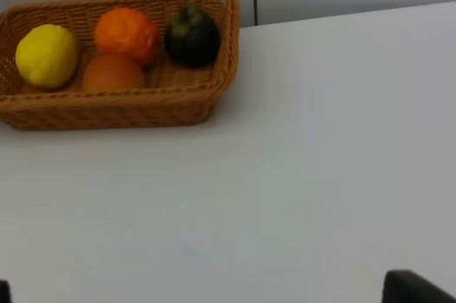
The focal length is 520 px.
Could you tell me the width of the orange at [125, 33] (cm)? 7.0 centimeters.
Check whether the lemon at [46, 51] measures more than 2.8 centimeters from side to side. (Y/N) Y.
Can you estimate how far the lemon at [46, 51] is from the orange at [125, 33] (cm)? 9.2 centimeters.
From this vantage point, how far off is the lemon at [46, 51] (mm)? 593 millimeters.
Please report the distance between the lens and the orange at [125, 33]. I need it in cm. 58.4 centimeters.
